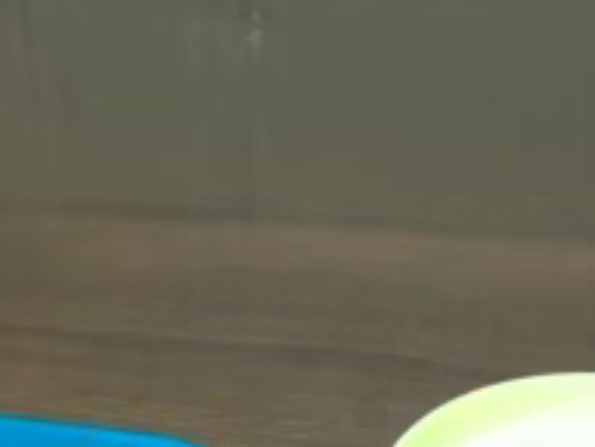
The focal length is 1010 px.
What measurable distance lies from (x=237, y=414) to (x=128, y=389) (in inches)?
2.17

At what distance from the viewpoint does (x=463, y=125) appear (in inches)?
22.95

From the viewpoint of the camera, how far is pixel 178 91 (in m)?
0.61

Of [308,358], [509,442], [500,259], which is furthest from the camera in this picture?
[500,259]

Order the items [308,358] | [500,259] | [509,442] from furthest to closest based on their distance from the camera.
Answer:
1. [500,259]
2. [308,358]
3. [509,442]

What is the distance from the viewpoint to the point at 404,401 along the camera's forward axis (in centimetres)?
44.8

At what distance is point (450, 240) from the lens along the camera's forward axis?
59.9cm

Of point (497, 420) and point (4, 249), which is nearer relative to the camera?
point (497, 420)

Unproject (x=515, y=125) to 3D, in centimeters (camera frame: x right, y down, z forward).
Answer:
(12.4, -5.5, 57.8)

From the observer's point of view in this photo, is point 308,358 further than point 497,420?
Yes

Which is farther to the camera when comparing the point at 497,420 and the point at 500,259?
the point at 500,259

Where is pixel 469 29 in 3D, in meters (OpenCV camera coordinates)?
(0.095, -0.107, 0.561)

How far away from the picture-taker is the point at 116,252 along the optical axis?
59.1 cm

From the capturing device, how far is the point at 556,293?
1.763 ft

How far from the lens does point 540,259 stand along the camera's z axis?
1.889ft

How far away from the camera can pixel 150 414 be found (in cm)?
44.2

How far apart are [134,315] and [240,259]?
8.3 centimetres

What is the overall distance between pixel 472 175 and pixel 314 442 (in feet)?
0.76

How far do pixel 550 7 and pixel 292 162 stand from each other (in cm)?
17.2

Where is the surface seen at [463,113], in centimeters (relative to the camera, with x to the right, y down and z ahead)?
(9.5, -6.3, 58.1)

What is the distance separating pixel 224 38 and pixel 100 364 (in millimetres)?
213

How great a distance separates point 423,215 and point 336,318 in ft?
0.39

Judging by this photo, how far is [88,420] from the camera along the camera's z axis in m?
0.44
